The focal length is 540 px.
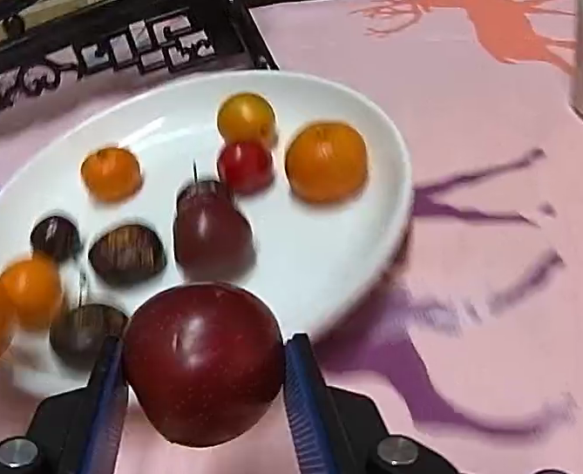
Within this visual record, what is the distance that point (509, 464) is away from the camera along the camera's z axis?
178 millimetres

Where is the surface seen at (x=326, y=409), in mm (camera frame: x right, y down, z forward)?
(7, 30, 91)

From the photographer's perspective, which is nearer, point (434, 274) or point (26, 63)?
point (434, 274)

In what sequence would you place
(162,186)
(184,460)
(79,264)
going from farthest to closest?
(162,186) > (79,264) > (184,460)

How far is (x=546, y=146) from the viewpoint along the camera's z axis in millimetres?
298

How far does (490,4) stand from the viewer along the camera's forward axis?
0.449m

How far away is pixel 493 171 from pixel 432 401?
14.6 cm

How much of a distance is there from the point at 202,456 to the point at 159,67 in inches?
13.51

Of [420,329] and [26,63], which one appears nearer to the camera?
[420,329]

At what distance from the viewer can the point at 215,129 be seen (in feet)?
1.183

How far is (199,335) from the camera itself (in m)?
0.112

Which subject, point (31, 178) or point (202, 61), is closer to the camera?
point (31, 178)

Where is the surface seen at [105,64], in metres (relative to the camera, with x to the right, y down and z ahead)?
(-0.157, -0.148, 0.423)

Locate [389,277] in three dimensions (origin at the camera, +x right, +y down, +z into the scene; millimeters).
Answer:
(47, 19, 253)

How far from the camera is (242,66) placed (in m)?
0.446

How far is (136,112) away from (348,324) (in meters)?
0.230

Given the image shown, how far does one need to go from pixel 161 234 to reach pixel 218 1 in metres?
0.214

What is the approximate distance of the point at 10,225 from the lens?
308 millimetres

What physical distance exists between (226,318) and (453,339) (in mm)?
139

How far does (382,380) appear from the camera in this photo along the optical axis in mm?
216

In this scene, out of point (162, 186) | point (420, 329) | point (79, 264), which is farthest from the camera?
point (162, 186)

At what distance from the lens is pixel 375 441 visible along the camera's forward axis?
85mm

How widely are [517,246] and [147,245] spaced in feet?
0.607
